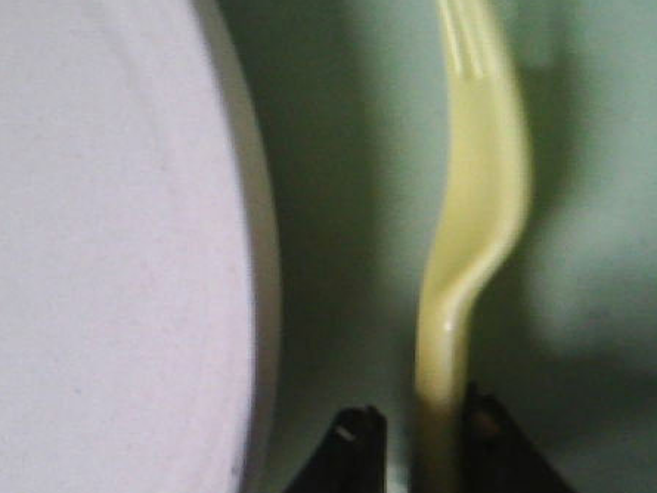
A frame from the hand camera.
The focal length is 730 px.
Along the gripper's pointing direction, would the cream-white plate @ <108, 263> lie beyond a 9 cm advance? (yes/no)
No.
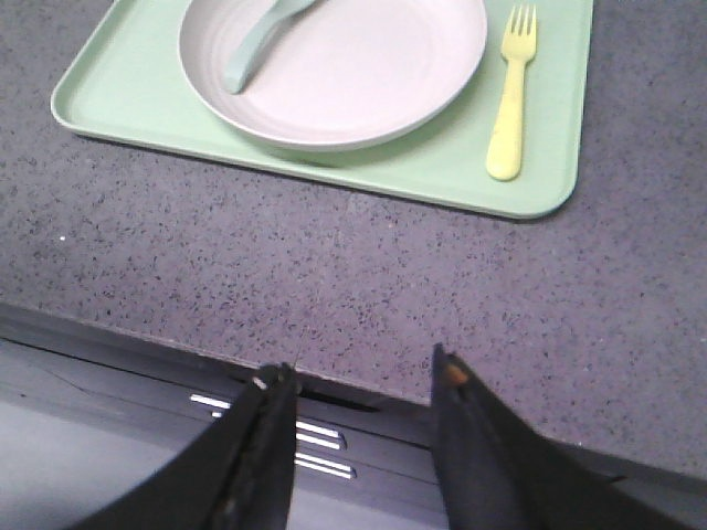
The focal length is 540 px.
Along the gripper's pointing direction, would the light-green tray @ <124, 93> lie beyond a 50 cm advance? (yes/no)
No.
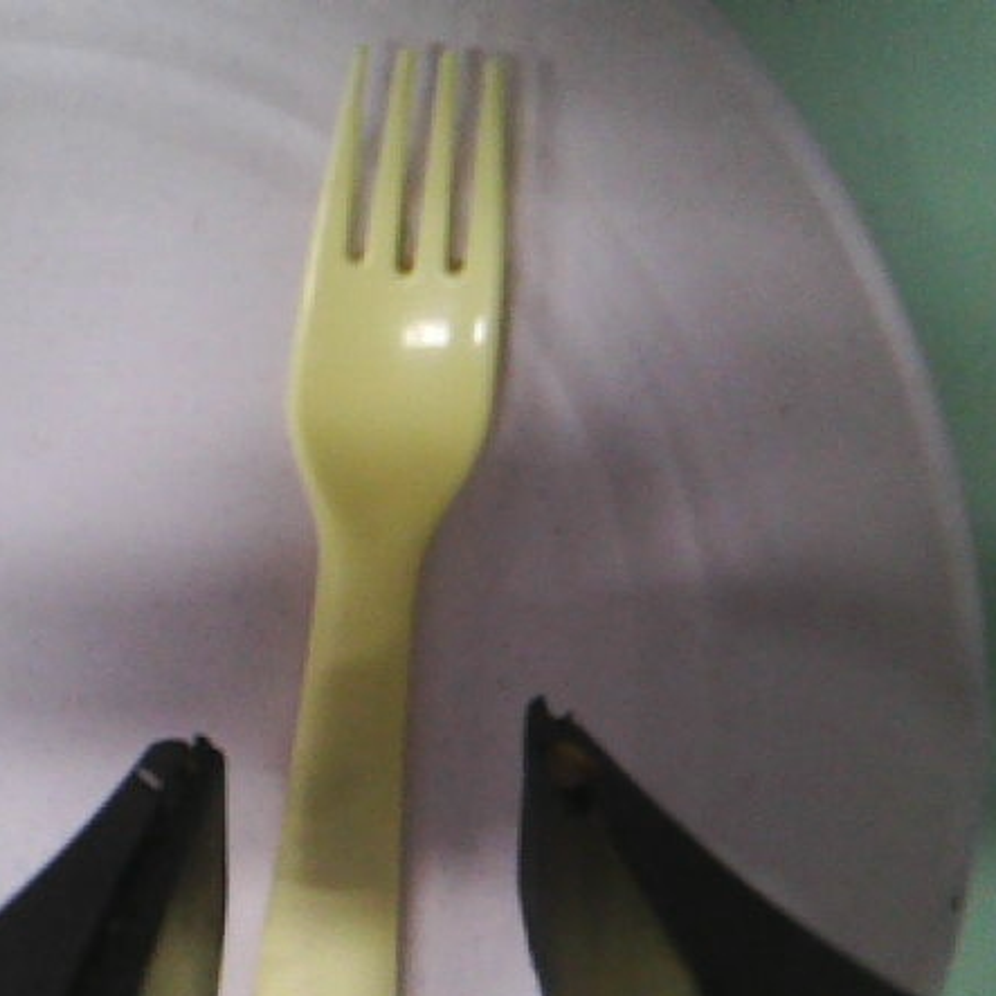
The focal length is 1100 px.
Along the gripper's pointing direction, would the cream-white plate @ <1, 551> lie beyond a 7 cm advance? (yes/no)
No.
